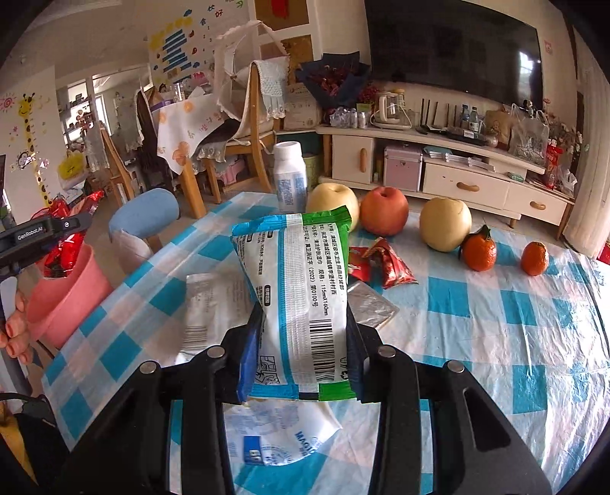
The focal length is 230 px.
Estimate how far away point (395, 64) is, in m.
1.00
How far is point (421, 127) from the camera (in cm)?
117.2
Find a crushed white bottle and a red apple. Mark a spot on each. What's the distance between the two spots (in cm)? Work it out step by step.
Crushed white bottle: at (289, 169), depth ≈ 31.8 cm
Red apple: at (384, 206), depth ≈ 30.6 cm
Gap across the image ≈ 14.3 cm
Depth gap = 31.8 - 30.6 = 1.2 cm
Total distance = sqrt(gap across the image^2 + depth gap^2) = sqrt(14.3^2 + 1.2^2) = 14.4 cm
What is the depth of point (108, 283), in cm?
31.8
